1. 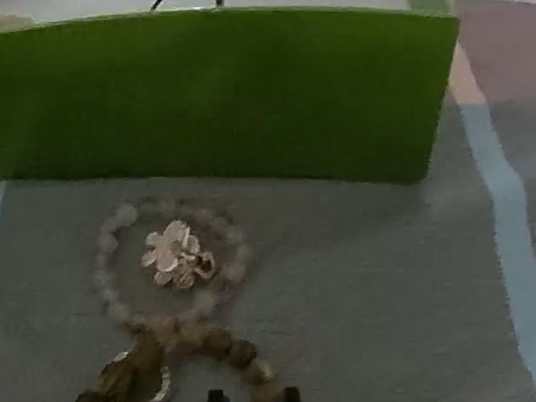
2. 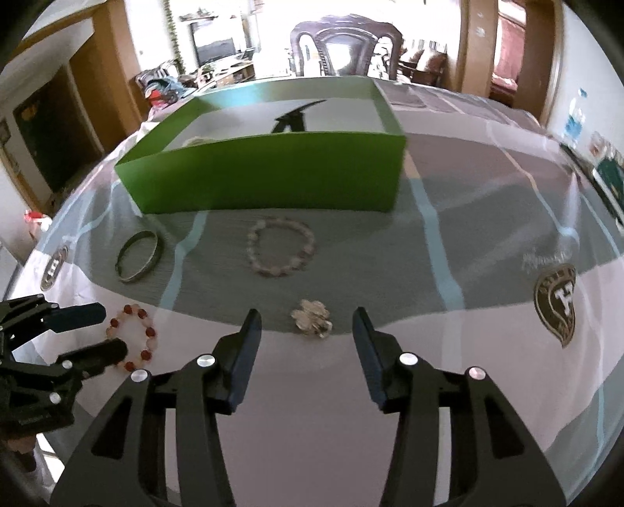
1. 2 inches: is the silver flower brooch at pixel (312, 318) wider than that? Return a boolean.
false
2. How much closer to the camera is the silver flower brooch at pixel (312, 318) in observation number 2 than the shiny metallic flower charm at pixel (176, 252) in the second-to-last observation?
1.1 inches
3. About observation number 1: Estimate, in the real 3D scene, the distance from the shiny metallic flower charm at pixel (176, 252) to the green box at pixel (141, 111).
2.0 inches
